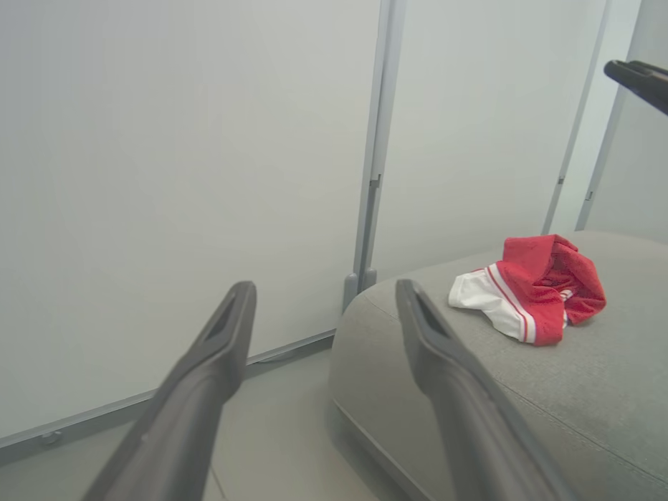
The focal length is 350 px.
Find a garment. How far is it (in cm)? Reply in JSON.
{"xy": [537, 290], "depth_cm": 48.1}
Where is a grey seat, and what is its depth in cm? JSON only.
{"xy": [651, 399], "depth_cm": 36.0}
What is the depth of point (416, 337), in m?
0.081
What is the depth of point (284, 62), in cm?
65.9
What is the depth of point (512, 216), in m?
1.463
